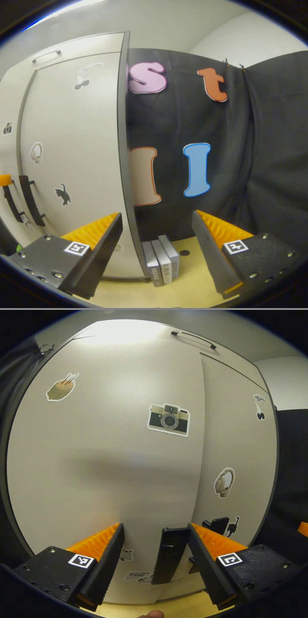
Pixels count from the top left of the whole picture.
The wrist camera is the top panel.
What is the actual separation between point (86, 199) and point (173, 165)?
0.461m

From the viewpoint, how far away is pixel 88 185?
260 mm

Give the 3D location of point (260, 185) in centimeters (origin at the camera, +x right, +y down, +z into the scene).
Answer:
(64.5, 21.3, 63.1)

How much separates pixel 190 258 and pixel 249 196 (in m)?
0.570

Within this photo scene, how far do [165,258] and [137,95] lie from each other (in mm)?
757

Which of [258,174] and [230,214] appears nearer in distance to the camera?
[258,174]

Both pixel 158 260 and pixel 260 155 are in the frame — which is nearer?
pixel 158 260

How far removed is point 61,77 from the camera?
23.3cm

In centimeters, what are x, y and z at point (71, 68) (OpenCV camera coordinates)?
(-21.2, -24.9, 23.8)

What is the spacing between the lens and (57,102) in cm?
23.7

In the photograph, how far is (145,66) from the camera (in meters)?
0.578

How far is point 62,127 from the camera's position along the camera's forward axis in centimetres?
24.3

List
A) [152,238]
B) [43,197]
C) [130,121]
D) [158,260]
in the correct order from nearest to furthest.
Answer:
[43,197] → [158,260] → [130,121] → [152,238]

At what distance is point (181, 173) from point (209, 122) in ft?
1.072

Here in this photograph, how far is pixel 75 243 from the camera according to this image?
0.063m

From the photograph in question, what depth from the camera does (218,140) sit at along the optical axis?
0.664m

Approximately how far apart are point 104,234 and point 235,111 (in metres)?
0.825

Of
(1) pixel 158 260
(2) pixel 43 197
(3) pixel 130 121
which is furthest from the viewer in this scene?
(3) pixel 130 121

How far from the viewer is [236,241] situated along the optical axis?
0.064m

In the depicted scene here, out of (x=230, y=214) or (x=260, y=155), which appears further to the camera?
(x=230, y=214)

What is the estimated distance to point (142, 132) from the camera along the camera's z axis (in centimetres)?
61.0

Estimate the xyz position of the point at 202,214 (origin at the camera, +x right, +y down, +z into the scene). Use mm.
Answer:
(52, 75, 130)

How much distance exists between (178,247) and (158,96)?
3.139 feet
